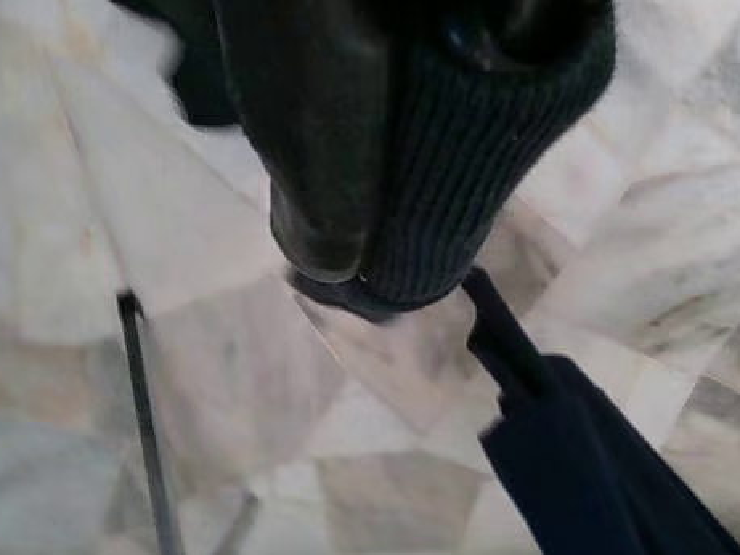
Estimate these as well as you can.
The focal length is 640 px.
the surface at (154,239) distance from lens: 77.4 centimeters.
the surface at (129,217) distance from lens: 75.5 centimeters.
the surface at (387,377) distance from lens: 93.1 centimeters.
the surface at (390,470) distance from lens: 103.0 centimeters.
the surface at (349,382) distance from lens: 92.6 centimeters.
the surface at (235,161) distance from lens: 73.7 centimeters.
